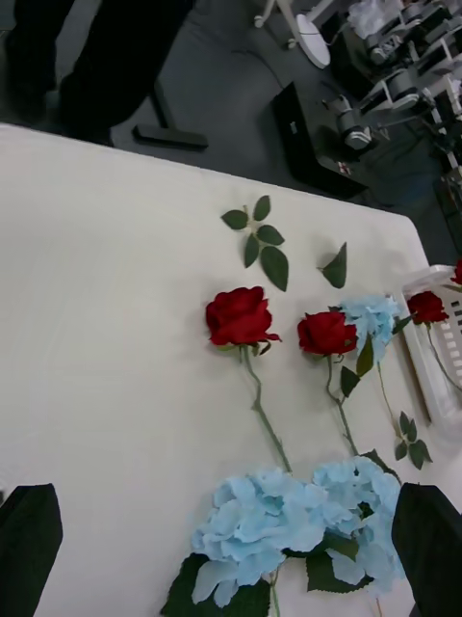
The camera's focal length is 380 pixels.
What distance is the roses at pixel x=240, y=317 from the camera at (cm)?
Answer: 42.6
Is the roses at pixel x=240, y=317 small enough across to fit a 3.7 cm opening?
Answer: no
